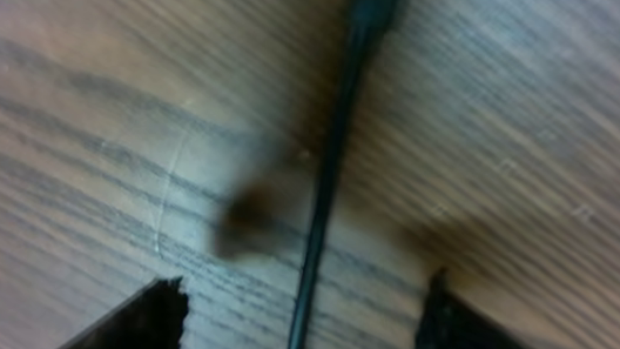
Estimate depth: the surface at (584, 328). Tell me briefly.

4.0in, roughly.

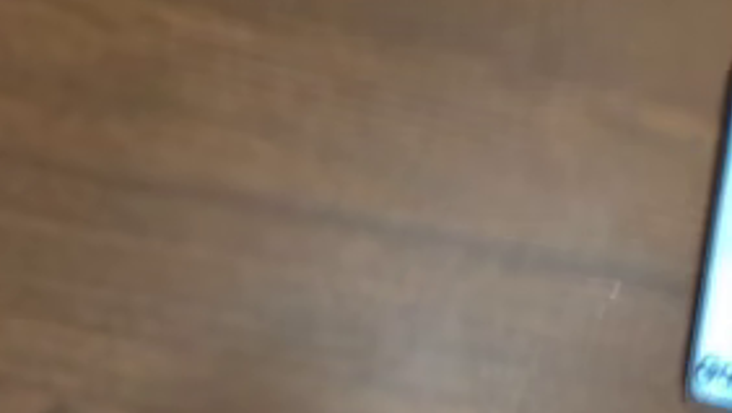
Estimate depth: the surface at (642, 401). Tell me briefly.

12.9in, roughly.

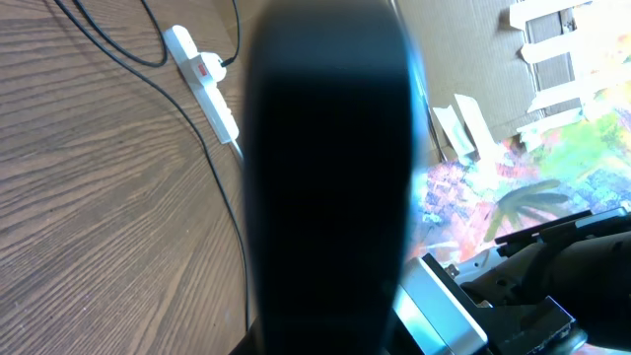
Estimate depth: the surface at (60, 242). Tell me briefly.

9.4in, roughly.

